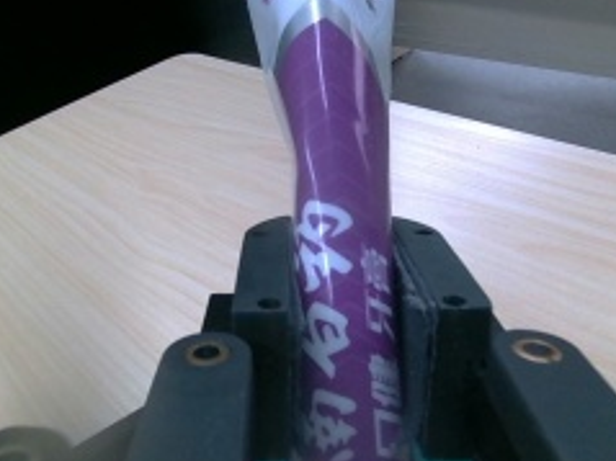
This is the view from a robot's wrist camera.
Question: Say how much deeper pixel (57,227) sits than pixel (333,86). Give it in centimeters. Round it.
Answer: about 27 centimetres

Question: please estimate depth for pixel (485,256)
Give it in centimeters. Round it.
Answer: about 30 centimetres

Question: For my depth test, please say which of pixel (514,45) and pixel (586,266) is the farther object.
Answer: pixel (514,45)

Question: Depth-wise, which is further back, pixel (490,86) or pixel (112,372)?
Answer: pixel (490,86)

Question: Quick check: how far is pixel (485,256) from pixel (112,372)? Give it in centimeters. Round it.
Answer: about 20 centimetres

Question: how far between pixel (490,86) and pixel (333,86)
Give it in centimeters. Round it.
Answer: about 156 centimetres

